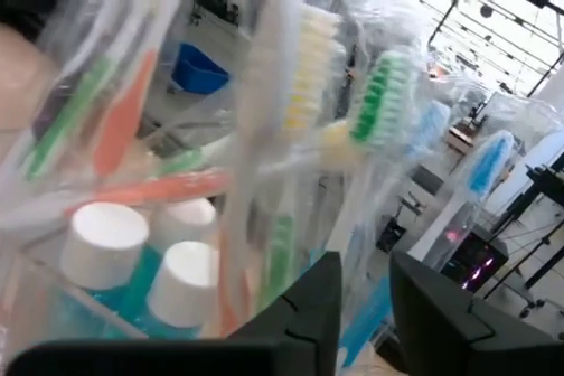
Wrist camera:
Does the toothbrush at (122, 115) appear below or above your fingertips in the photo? above
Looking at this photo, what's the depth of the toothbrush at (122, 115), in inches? about 5.7 in
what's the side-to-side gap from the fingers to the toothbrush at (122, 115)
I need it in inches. 3.7 in left
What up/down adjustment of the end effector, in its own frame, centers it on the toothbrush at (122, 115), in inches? 1.5 in up
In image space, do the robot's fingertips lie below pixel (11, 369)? no
